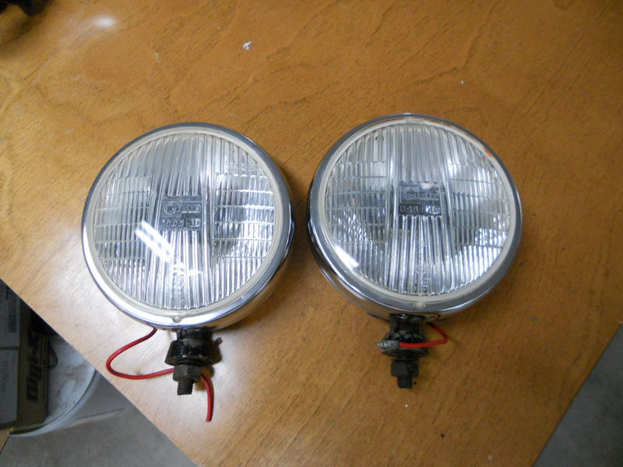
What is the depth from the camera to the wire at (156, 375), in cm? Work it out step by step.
Opposite edges: (107, 358), (213, 410)
Real size parallel to the image plane ≈ 9.4 cm
Size in pixels = sqrt((213 - 107)^2 + (410 - 358)^2) = 118 px
Focal length ≈ 490 px
Distance from the camera = focal length * real size / size in pixels = 490 * 9.4 / 118 = 39.0 cm
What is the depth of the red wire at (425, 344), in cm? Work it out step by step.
Opposite edges: (399, 345), (446, 333)
Real size parallel to the image plane ≈ 3.6 cm
Size in pixels = sqrt((446 - 399)^2 + (345 - 333)^2) = 49 px
Distance from the camera = focal length * real size / size in pixels = 490 * 3.6 / 49 = 36.0 cm
